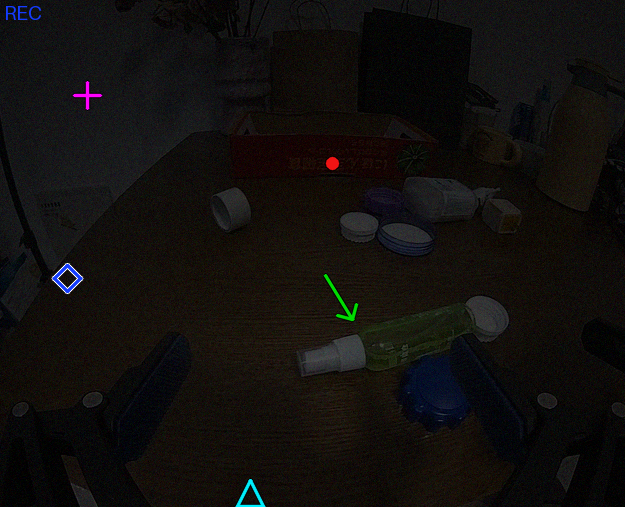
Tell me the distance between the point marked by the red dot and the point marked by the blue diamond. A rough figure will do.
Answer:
approx 0.39 meters
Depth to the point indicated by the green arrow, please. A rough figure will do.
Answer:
About 0.23 meters.
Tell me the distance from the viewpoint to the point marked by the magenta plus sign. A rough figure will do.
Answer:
Approximately 0.62 meters.
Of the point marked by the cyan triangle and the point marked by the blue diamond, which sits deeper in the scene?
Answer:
My answer is the point marked by the blue diamond.
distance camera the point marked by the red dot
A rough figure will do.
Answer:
It's about 0.45 meters away.
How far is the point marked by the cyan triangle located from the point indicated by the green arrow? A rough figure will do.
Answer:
Straight line: 0.15 meters.
